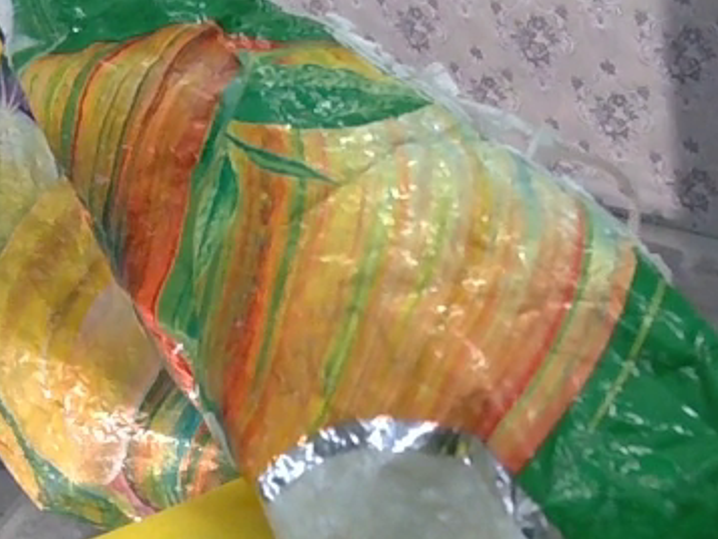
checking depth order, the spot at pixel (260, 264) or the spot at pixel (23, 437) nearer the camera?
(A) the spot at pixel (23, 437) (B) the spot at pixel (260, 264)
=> B
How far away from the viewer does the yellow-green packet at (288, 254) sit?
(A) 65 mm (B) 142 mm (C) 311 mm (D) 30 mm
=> A
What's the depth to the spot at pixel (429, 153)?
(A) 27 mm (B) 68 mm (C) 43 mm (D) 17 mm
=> B
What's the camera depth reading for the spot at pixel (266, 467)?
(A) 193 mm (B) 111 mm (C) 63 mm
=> C
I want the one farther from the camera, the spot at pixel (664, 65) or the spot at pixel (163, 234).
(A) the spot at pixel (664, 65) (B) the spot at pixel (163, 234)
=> A
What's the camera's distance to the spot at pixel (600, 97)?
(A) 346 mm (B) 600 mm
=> B
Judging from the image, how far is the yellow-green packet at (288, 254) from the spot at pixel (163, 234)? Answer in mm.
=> 15 mm.
